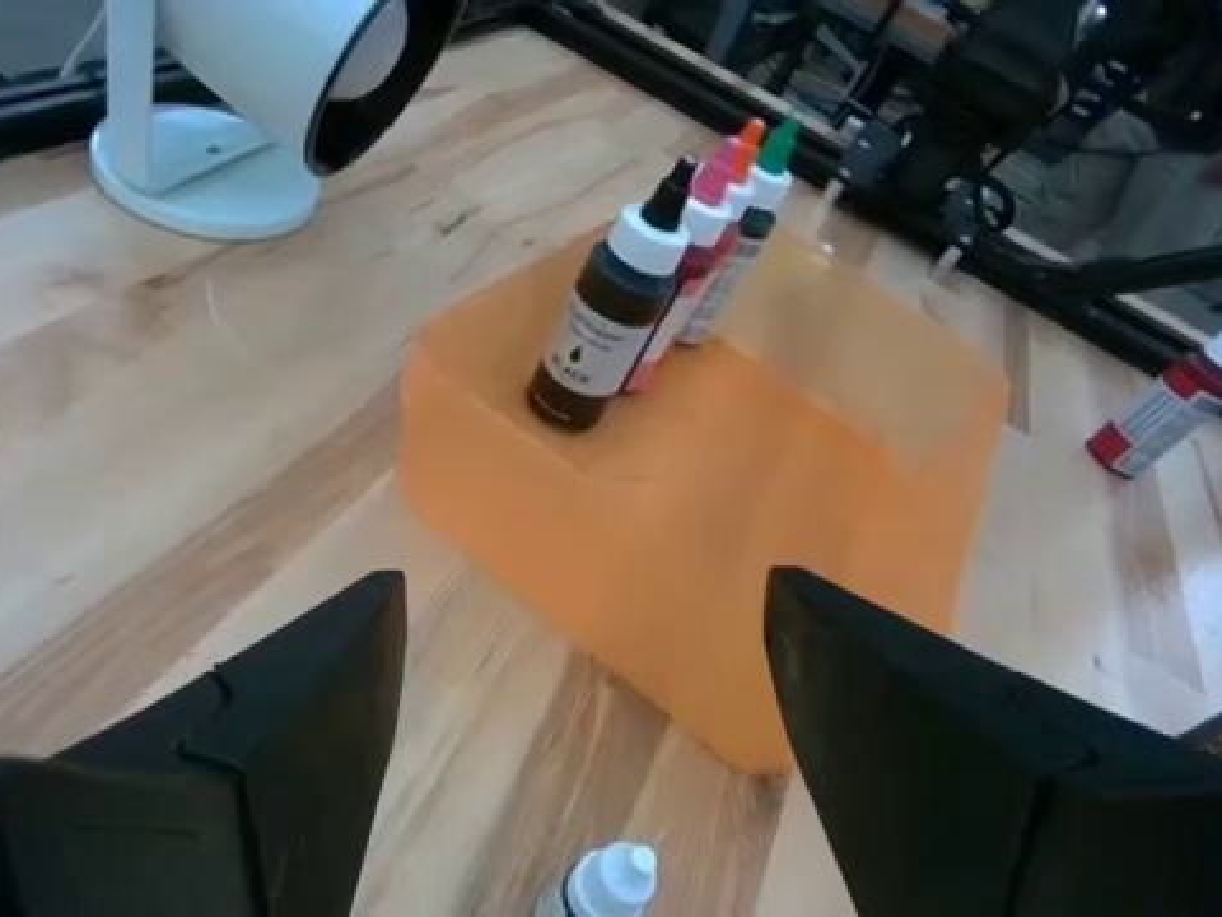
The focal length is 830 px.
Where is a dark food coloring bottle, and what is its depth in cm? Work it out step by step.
Pixel: (627, 278)
Endpoints: (557, 423), (689, 159)
Size in pixels = sqrt((689 - 557)**2 + (423 - 159)**2) = 295 px
Real size ~ 12.1 cm
Distance = focal length * real size / size in pixels = 830 * 12.1 / 295 = 34.0 cm
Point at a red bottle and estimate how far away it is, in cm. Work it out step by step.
Pixel: (1192, 390)
Endpoints: (1179, 360), (1217, 410)
Size in pixels = sqrt((1217 - 1179)**2 + (410 - 360)**2) = 63 px
Real size ~ 3.6 cm
Distance = focal length * real size / size in pixels = 830 * 3.6 / 63 = 47.4 cm
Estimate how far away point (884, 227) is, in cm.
69.3
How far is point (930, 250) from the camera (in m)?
0.689
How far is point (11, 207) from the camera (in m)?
0.352
